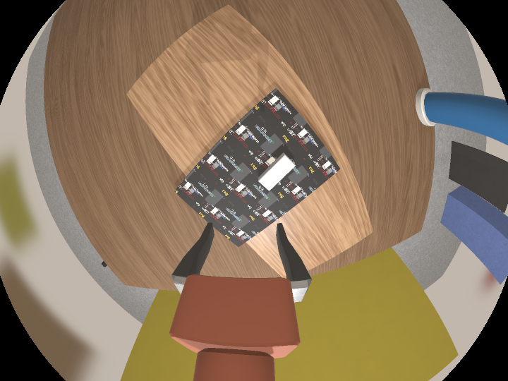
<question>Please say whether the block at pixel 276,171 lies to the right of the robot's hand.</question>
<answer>Yes</answer>
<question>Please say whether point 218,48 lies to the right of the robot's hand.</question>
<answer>No</answer>
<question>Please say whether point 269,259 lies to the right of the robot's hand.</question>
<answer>Yes</answer>
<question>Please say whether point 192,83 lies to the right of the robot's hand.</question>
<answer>No</answer>
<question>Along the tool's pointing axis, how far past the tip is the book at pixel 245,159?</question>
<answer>Approx. 0.129 meters</answer>
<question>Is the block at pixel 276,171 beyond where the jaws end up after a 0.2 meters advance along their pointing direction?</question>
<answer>No</answer>
